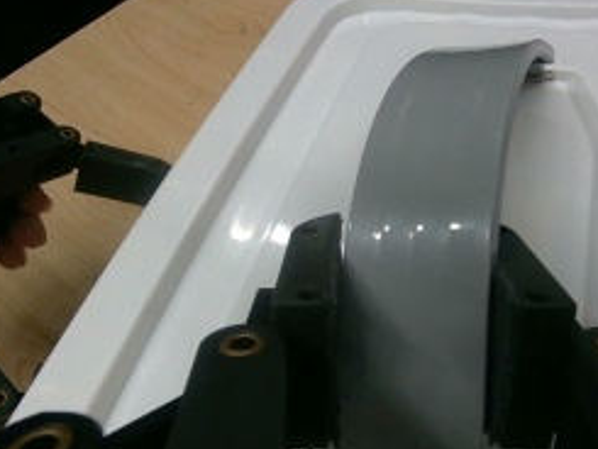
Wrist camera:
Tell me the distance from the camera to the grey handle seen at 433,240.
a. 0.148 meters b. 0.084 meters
b. 0.084 meters
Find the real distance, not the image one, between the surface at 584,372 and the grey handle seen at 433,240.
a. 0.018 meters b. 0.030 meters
b. 0.030 meters
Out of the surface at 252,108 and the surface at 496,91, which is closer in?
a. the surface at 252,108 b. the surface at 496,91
b. the surface at 496,91
